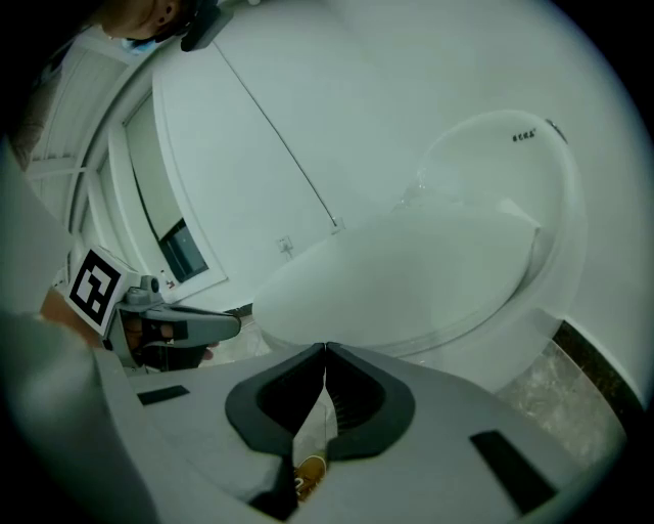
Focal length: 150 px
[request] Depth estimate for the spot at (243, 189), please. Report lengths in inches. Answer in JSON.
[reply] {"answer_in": 33.4}
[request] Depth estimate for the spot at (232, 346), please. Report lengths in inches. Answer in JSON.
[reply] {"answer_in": 36.4}
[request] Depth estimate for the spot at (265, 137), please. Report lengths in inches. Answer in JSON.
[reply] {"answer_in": 29.1}
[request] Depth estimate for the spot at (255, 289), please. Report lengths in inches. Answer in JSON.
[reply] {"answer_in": 43.1}
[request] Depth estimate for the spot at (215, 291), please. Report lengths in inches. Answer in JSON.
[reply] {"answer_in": 43.8}
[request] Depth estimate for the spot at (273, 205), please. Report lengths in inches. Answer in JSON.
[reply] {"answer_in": 34.8}
